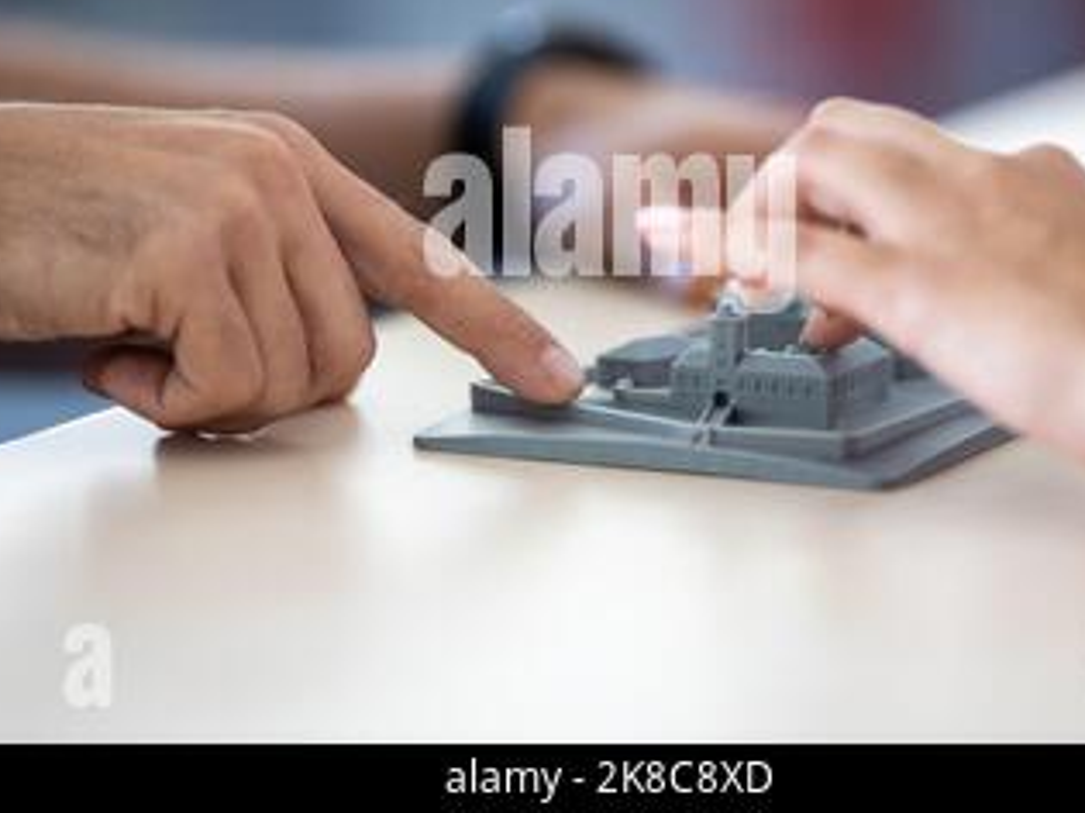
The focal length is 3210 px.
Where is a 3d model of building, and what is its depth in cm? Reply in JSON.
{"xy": [735, 411], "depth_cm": 79.5}
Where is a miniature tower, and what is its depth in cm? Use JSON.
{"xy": [728, 342], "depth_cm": 79.9}
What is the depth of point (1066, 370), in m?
0.712
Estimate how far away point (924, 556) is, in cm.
73.3
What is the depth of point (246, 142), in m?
0.801
